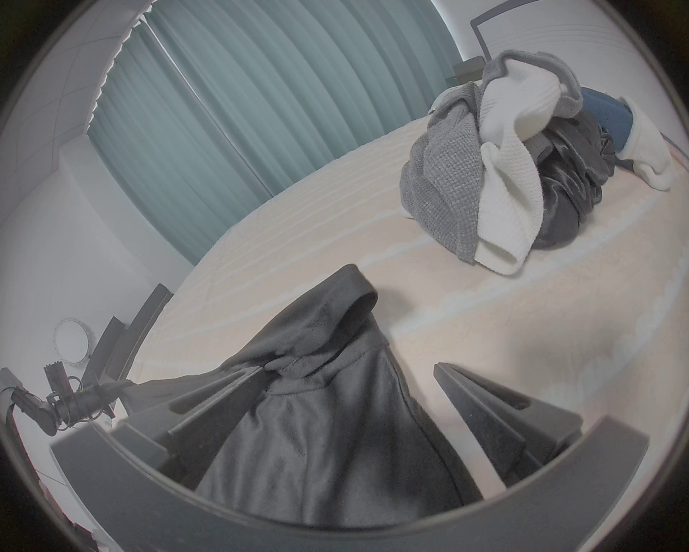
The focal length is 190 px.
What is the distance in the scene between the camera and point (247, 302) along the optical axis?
10.30 inches

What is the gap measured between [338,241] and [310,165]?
1282mm

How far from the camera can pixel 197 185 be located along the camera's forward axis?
1.313 meters

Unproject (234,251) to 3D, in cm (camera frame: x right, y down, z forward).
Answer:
(-36.8, -8.5, 57.2)

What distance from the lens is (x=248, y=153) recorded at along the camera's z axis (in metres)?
1.164

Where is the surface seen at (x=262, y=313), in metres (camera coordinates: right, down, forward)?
(-0.102, 0.046, 0.220)

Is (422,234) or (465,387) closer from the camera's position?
(465,387)

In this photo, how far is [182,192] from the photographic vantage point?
134.5cm

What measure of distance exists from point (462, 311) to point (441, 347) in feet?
0.090

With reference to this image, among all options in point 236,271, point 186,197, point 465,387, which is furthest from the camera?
point 186,197

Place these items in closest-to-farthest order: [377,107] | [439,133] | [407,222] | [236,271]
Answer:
[439,133] < [407,222] < [236,271] < [377,107]

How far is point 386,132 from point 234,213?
4.708 feet

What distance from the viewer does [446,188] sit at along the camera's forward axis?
0.109 m

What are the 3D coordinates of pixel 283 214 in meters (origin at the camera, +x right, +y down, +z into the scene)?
(-0.186, -0.188, 0.542)

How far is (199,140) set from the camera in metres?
1.040

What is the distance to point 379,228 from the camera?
21.8 centimetres

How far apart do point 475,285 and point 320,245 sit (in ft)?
0.655

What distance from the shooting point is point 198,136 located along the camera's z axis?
3.322 ft

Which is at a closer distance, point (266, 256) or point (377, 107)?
point (266, 256)

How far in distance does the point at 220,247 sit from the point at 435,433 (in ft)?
3.557

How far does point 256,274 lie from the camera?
12.47 inches

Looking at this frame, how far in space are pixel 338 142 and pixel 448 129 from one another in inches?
50.81

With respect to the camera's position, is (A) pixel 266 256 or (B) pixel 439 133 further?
(A) pixel 266 256
